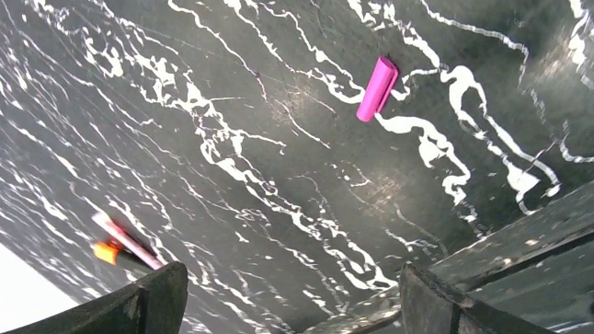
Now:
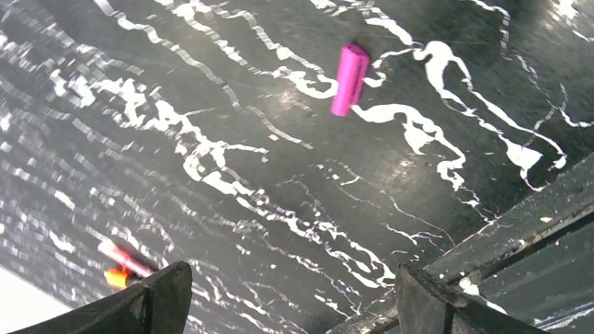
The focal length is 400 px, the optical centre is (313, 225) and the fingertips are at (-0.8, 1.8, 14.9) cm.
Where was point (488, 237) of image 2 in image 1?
[477, 253]
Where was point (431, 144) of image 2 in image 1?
[441, 159]
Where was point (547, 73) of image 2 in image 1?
[554, 109]
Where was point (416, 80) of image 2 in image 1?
[438, 99]
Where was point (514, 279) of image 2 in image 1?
[496, 294]
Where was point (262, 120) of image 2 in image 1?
[286, 115]
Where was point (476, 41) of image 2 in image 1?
[497, 72]
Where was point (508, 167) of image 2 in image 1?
[506, 189]
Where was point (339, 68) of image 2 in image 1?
[370, 78]
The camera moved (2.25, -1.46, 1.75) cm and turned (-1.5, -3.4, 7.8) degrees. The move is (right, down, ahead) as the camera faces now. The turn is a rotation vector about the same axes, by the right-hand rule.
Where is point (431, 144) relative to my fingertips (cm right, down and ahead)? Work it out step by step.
In image 1: (441, 159)
Lens distortion: small
Corrected for the turn = (441, 159) rotated by (1.5, 3.4, -7.8) degrees = (457, 128)
Disparity in x = 457 - 431 = 26 px
Pixels from centre = 457 - 313 = 144 px
Depth = (focal length * move right - pixels from centre * move ahead) / disparity = (400 * 2.25 - 144 * 1.75) / 26 = (900 - 252) / 26 = 648 / 26 = 24.9 cm
Right of the camera = (x - centre x) * depth / focal length = (431 - 313) * 24.9 / 400 = 7.3 cm
Down from the camera = (y - centre y) * depth / focal length = (144 - 225) * 24.9 / 400 = -5.0 cm
Offset = (right, down, depth) - fingertips = (7.3, -5.0, 24.9) - (-0.8, 1.8, 14.9) = (8.1, -6.8, 10.0) cm
Is that point where the fingertips would close? no
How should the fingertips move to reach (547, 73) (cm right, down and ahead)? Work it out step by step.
In image 1: (554, 109)
Lens distortion: small
Corrected for the turn = (554, 109) rotated by (1.5, 3.4, -7.8) degrees = (570, 58)
Disparity in x = 570 - 547 = 23 px
Pixels from centre = 570 - 313 = 257 px
Depth = (focal length * move right - pixels from centre * move ahead) / disparity = (400 * 2.25 - 257 * 1.75) / 23 = (900 - 449.75) / 23 = 450.25 / 23 = 19.6 cm
Right of the camera = (x - centre x) * depth / focal length = (547 - 313) * 19.6 / 400 = 11.5 cm
Down from the camera = (y - centre y) * depth / focal length = (73 - 225) * 19.6 / 400 = -7.4 cm
Offset = (right, down, depth) - fingertips = (11.5, -7.4, 19.6) - (-0.8, 1.8, 14.9) = (12.3, -9.2, 4.7) cm
Is that point where the fingertips would close? no
